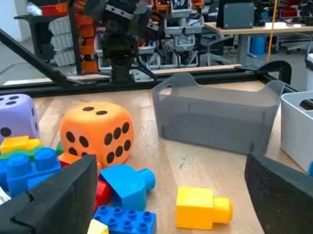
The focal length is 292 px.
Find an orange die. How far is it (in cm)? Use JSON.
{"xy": [96, 137], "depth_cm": 37.9}
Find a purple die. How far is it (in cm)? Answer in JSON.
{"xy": [9, 119], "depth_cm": 45.0}
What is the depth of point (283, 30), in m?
2.17
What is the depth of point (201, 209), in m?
0.29
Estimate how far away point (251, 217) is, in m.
0.32
